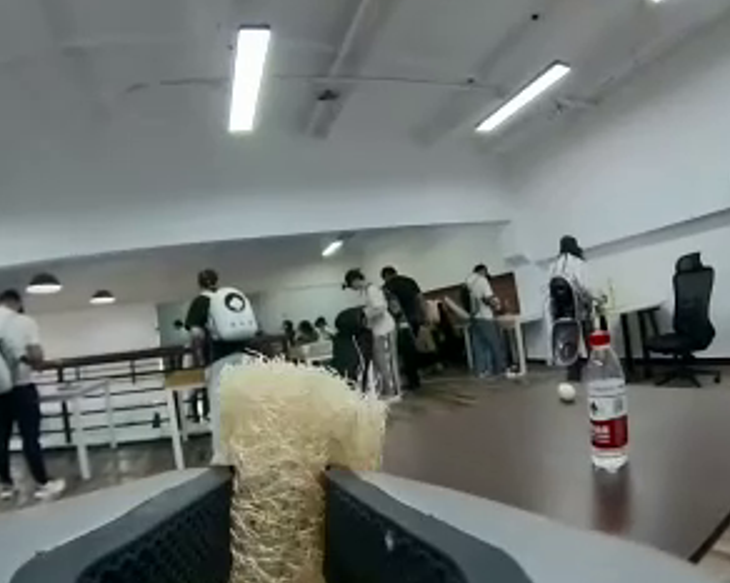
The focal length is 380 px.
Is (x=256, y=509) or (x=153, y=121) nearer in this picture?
(x=256, y=509)

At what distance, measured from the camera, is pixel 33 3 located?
1682 mm

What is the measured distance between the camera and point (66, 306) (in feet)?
15.381

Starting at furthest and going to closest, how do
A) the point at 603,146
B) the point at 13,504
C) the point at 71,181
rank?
the point at 603,146 → the point at 71,181 → the point at 13,504

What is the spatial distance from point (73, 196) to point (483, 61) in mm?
4604

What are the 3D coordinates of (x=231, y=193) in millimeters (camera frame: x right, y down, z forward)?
(-1470, -1109, 3961)

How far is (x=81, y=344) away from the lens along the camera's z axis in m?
4.734

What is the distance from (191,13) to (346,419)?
344.9 cm

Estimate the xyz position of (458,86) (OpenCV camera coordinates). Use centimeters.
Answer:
(100.7, -204.2, 359.4)

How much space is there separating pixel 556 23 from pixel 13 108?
5.386 metres

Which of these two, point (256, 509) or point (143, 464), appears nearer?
point (256, 509)

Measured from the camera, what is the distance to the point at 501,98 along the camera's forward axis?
13.438 ft

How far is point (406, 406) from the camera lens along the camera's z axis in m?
4.151

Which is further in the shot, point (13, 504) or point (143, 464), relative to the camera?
point (143, 464)

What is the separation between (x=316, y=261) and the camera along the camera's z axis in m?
5.857

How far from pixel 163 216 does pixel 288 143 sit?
1.723m

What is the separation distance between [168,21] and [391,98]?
2494 millimetres

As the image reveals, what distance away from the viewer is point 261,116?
13.014ft

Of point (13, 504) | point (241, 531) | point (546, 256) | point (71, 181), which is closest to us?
point (241, 531)

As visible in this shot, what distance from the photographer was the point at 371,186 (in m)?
4.647

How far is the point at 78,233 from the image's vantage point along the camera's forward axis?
127.05 inches

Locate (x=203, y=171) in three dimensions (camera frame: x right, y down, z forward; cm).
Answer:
(-177.3, -137.2, 385.4)

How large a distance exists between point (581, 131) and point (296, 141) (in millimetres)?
3448
